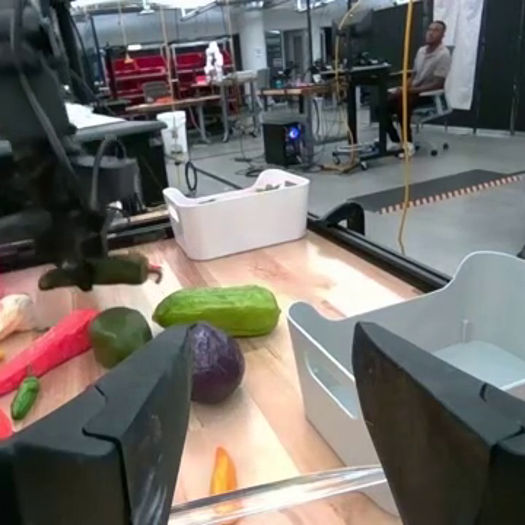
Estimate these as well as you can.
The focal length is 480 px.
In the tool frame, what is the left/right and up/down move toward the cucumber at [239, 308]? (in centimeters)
You'd move 0.2 centimeters left and 13.7 centimeters down.
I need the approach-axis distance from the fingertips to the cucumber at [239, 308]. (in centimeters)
Around 30.2 centimeters to go.
